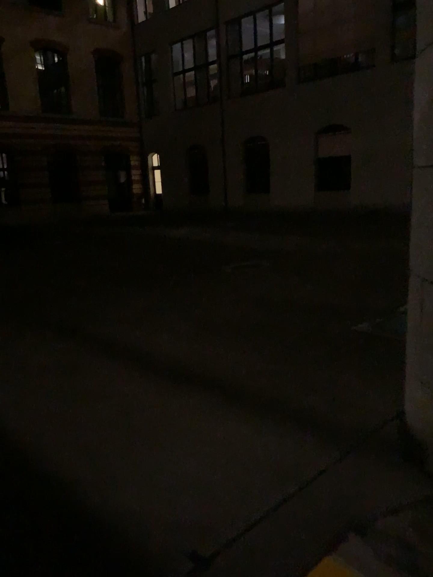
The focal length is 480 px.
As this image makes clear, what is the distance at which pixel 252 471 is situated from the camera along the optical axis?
2.42 m

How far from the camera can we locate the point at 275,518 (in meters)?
2.07

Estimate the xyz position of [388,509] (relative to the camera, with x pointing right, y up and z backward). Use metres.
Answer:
(0.75, -0.98, -2.08)

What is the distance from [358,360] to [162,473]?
193 centimetres

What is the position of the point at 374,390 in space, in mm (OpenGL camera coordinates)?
(1065, -723, -3219)

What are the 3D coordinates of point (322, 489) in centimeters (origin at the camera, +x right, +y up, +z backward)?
(50, -97, -224)

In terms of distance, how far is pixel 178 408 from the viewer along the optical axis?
10.5ft

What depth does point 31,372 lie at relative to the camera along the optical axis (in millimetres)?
4082

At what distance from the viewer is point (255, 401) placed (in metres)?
3.22

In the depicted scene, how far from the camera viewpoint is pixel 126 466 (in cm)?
255

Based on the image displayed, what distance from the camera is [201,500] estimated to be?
7.29 ft

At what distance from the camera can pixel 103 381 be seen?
3770mm

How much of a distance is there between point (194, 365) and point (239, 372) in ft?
1.39

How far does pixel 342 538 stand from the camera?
193 cm
